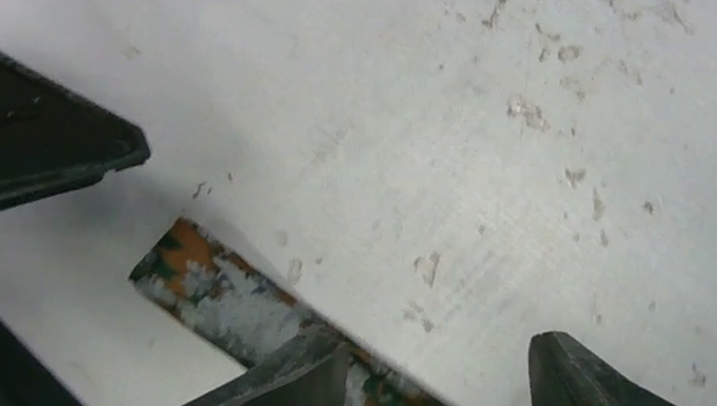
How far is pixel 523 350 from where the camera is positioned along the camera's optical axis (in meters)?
0.251

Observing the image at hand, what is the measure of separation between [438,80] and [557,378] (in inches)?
8.07

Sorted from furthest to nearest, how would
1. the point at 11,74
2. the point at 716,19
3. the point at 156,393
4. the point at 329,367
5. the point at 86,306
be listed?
1. the point at 86,306
2. the point at 156,393
3. the point at 716,19
4. the point at 11,74
5. the point at 329,367

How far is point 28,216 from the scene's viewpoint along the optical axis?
1.097 feet

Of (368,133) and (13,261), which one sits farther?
(13,261)

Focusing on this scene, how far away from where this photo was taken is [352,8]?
312 millimetres

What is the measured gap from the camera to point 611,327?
24.3 cm

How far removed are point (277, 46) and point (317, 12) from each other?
0.025 metres

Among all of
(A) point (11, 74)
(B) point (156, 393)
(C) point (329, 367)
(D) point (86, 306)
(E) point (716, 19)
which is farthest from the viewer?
(D) point (86, 306)

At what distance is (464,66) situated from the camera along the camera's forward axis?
289 millimetres

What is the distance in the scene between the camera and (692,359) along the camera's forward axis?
0.231m

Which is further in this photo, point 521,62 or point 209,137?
point 209,137

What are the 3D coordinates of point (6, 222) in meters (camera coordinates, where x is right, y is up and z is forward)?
(-0.170, -0.011, 0.337)

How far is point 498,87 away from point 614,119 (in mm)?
52

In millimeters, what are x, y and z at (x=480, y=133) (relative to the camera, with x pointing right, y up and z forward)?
(54, 30, 279)

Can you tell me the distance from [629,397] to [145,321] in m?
0.254

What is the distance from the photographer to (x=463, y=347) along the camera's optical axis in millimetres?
258

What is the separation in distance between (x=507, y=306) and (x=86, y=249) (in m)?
0.201

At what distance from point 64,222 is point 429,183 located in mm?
179

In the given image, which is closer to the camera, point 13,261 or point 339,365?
point 339,365

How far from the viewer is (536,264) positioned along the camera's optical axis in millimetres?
258

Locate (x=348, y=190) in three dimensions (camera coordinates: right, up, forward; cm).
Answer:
(-0.4, 0.5, 29.0)

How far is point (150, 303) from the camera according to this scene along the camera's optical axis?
0.999 feet
